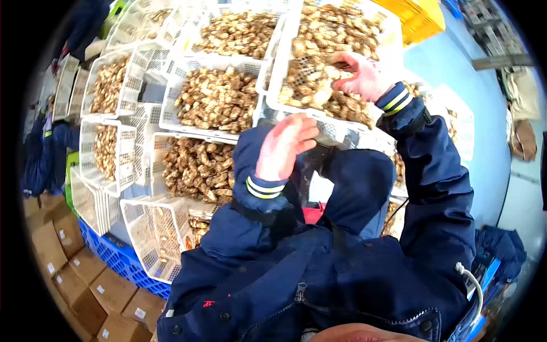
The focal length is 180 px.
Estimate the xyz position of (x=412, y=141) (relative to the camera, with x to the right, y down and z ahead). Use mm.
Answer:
(207, -49, 231)

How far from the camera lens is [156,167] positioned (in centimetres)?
71.0

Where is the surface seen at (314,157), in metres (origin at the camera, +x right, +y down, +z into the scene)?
(0.145, -0.072, 0.906)

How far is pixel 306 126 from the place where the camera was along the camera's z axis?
13.03 inches

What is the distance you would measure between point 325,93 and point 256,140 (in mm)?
173

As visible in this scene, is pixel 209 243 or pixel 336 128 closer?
pixel 209 243

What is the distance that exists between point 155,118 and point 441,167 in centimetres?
102.7

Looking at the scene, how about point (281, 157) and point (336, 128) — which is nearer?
point (281, 157)

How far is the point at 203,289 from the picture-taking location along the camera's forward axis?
0.201 metres

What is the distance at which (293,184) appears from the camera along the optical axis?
1.445ft

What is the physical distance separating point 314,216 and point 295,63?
597mm

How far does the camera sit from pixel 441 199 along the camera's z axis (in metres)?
0.206

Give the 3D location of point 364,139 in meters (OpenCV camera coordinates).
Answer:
(0.427, -0.172, 0.885)

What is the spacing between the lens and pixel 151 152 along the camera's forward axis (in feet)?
2.124

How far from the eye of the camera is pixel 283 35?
1.469ft

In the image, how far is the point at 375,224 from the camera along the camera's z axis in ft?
1.387

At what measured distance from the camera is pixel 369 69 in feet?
0.732

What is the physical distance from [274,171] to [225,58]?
0.659m

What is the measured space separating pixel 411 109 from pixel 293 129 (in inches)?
7.79

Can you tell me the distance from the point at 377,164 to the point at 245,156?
32.5 centimetres
